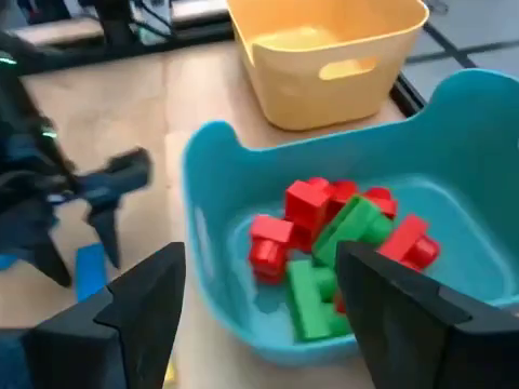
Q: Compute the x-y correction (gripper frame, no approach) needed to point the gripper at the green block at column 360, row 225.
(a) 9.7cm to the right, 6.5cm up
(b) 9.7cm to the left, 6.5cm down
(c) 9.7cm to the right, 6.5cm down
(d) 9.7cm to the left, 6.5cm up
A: (c) 9.7cm to the right, 6.5cm down
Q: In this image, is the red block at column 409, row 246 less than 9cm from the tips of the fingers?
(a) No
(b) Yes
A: (a) No
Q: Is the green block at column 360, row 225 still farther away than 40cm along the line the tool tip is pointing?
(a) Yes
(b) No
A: (b) No
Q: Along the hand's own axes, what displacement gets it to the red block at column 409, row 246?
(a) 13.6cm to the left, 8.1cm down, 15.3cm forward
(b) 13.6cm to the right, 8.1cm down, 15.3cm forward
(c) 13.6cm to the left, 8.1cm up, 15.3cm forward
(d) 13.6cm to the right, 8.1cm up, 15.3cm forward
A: (b) 13.6cm to the right, 8.1cm down, 15.3cm forward
